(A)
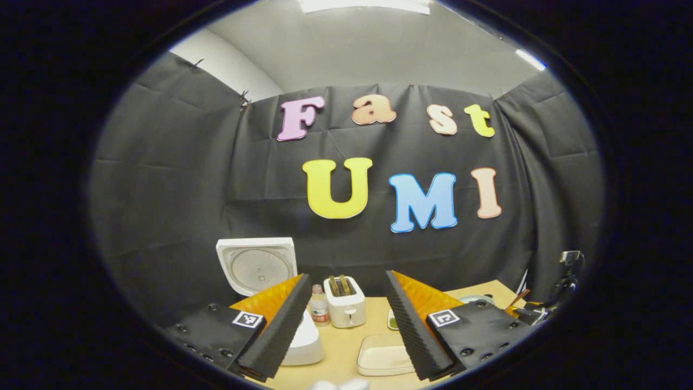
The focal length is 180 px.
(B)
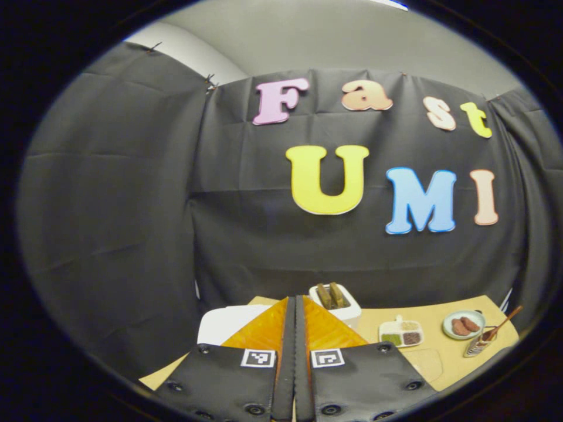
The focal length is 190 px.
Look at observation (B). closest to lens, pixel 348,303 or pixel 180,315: pixel 348,303
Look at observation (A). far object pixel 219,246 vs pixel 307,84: pixel 307,84
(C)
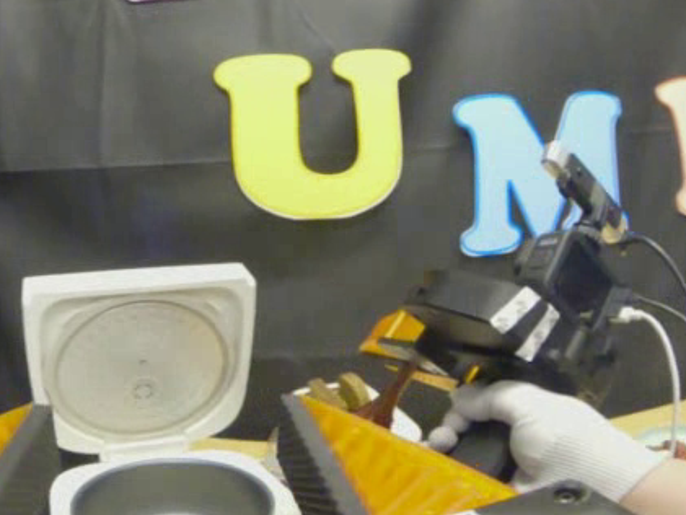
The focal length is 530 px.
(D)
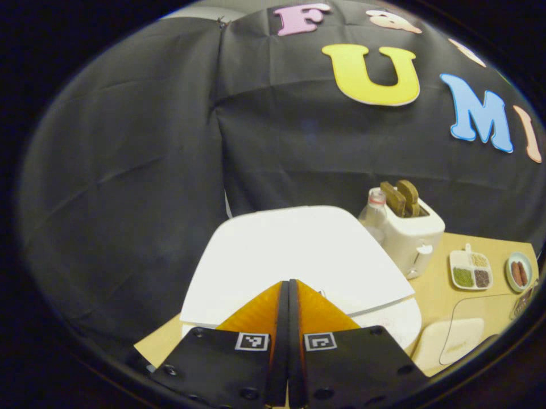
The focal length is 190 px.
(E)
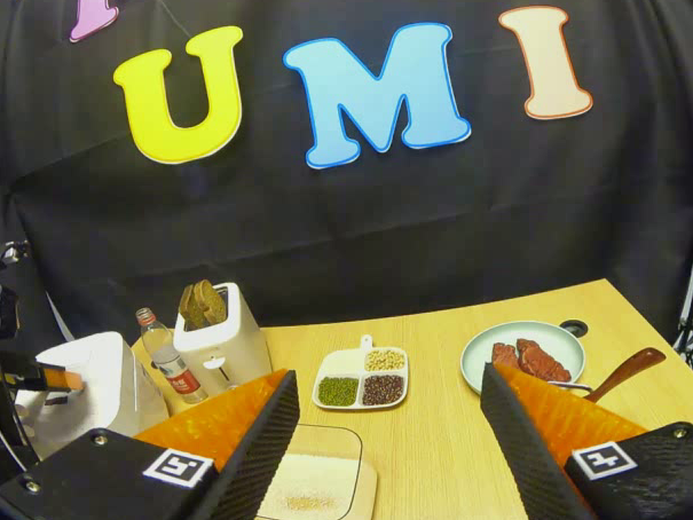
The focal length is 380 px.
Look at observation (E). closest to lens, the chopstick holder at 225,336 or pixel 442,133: the chopstick holder at 225,336
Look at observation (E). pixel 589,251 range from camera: 76.3 cm
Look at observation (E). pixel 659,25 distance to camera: 43.7 cm
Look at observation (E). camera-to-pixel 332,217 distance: 78.1 cm
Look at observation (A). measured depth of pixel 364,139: 92.0 cm
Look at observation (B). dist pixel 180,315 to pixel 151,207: 67.3 cm
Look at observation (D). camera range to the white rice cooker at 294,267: 20.5 cm
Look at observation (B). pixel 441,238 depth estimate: 65.3 cm
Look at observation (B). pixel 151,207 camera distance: 73.3 cm
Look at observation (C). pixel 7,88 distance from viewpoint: 87.3 cm
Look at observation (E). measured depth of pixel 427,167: 72.4 cm
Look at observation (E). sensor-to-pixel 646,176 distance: 63.6 cm
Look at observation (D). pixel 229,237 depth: 28.5 cm
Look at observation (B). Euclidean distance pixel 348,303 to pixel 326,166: 66.1 cm
